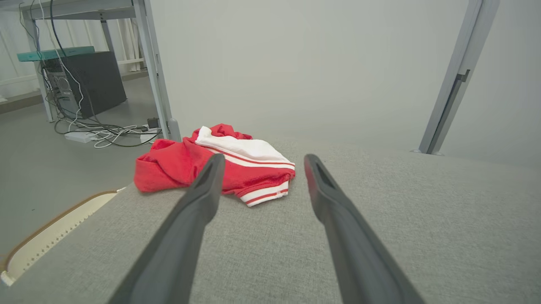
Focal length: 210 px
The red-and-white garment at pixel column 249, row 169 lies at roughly 29.4 cm from the camera.
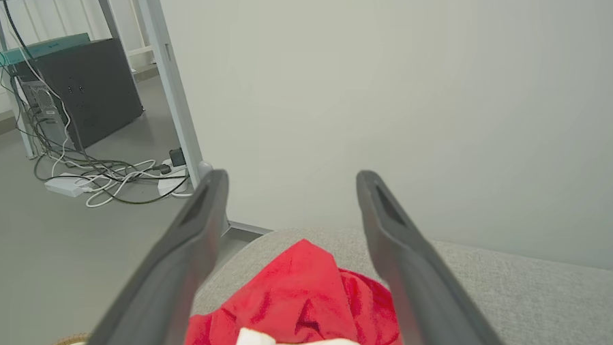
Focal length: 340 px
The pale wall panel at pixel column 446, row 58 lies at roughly 44.5 cm from the camera.
